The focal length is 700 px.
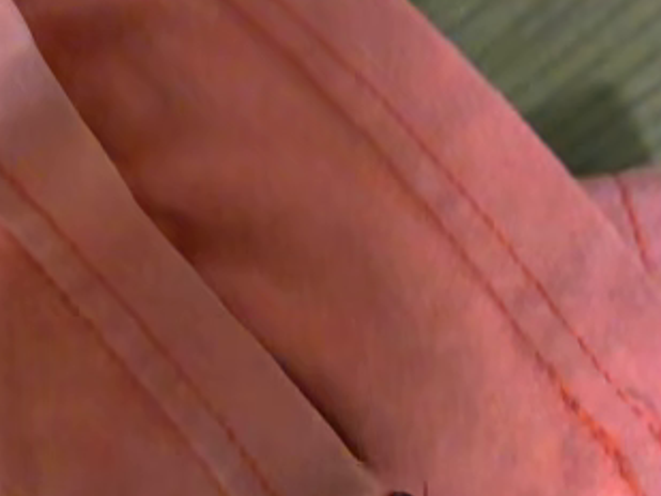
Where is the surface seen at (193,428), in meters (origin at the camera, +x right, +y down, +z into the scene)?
(-0.020, 0.026, 0.098)

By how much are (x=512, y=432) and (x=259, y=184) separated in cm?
5.0

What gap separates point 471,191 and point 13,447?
0.078 metres

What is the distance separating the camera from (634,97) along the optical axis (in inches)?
4.81

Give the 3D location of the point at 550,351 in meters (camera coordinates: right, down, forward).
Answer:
(0.029, 0.014, 0.099)

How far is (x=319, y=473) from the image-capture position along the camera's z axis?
0.319 ft

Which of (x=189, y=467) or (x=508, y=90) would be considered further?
(x=508, y=90)

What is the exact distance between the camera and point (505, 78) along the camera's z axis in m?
0.120

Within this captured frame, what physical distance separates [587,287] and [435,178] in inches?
0.99

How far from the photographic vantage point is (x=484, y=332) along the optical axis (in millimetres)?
101

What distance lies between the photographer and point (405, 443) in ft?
0.328

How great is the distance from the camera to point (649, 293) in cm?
9.9

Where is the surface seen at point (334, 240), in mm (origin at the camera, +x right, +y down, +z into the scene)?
(0, -1, 104)

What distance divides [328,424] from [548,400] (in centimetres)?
3.0

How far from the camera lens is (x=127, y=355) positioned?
3.88 inches

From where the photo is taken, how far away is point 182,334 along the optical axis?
99 mm

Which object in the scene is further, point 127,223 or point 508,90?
point 508,90

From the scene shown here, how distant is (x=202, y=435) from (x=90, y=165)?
0.043 meters

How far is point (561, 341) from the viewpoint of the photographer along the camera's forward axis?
0.099 m
